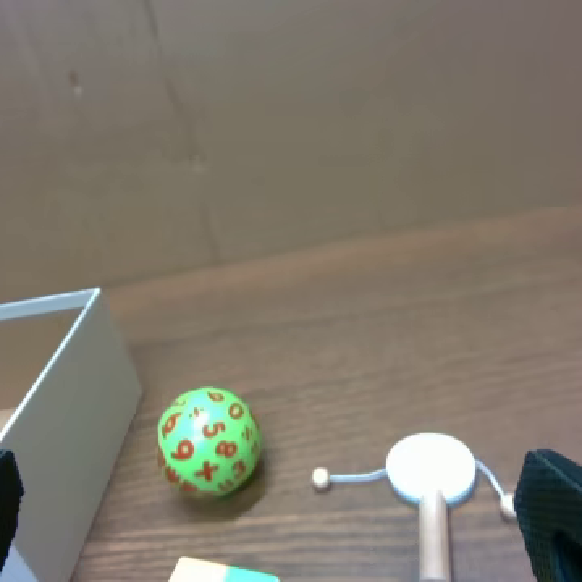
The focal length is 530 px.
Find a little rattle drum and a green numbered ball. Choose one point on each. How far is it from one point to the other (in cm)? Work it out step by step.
Little rattle drum: at (432, 468), depth ≈ 30.5 cm
Green numbered ball: at (209, 437), depth ≈ 30.1 cm
Difference in the image plane ≈ 13.1 cm
Depth difference = 30.5 − 30.1 = 0.4 cm
Distance = √(difference in the image plane² + depth difference²) = √(13.1² + 0.4²) = 13.1 cm
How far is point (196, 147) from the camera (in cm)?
57.6
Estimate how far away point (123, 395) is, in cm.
41.1
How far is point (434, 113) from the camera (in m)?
0.553
